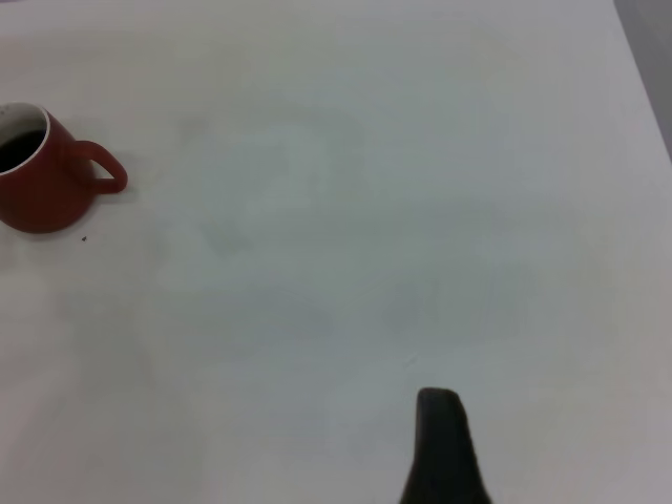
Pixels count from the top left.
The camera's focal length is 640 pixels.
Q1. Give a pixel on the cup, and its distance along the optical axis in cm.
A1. x=38, y=194, 53.2 cm

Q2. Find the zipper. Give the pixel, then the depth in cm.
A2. I'd need a view that shows the zipper, and this one doesn't.

